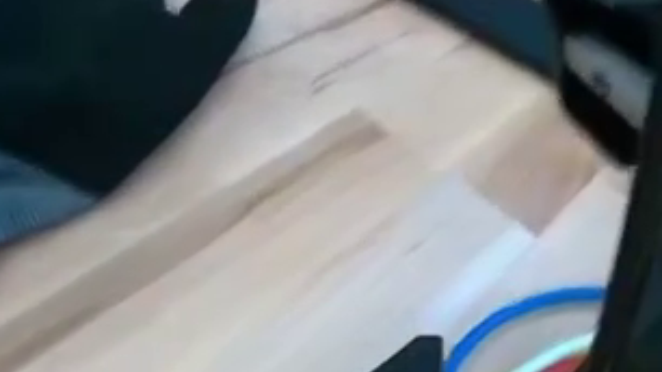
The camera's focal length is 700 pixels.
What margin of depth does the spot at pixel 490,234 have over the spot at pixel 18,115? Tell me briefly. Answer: Estimated 45 mm.
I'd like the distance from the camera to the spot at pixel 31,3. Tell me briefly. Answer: That's 227 mm.
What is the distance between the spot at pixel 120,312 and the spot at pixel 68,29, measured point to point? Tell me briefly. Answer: It's about 87 mm.
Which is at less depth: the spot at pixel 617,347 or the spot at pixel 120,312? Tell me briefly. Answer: Going with the spot at pixel 617,347.
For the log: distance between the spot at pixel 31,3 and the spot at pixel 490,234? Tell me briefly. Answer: Somewhere around 160 mm.
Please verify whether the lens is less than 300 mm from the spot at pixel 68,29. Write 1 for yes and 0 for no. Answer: 1
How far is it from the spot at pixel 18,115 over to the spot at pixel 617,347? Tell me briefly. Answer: Somewhere around 169 mm.
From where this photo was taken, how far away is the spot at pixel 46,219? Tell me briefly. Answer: The spot at pixel 46,219 sits about 210 mm away.
